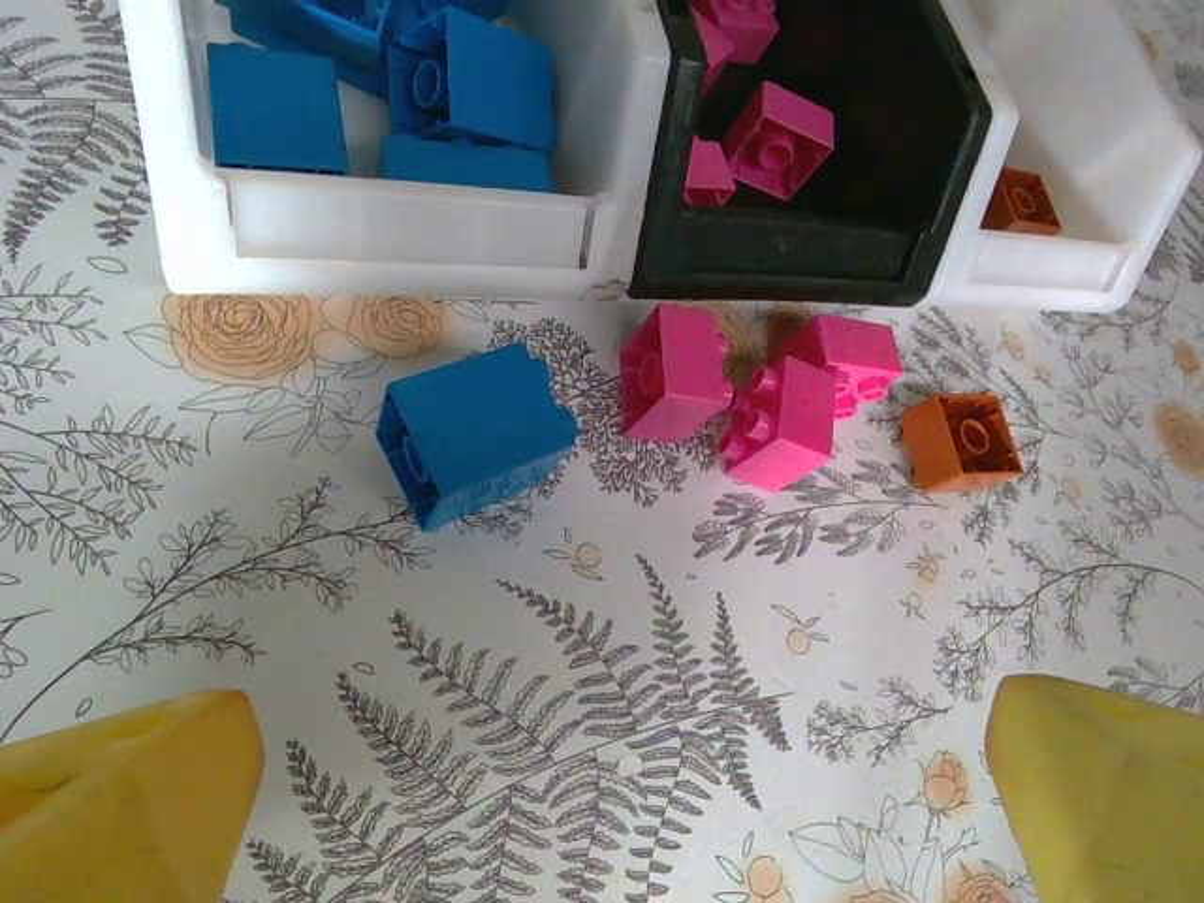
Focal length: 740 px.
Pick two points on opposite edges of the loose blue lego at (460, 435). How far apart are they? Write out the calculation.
Real size ≈ 4.8 cm
Opposite edges: (390, 466), (553, 396)
Size in the image = sqrt((553 - 390)^2 + (466 - 396)^2) = 177 px
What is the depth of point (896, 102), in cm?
25.4
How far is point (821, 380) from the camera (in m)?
0.23
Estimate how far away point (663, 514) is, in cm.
22.8
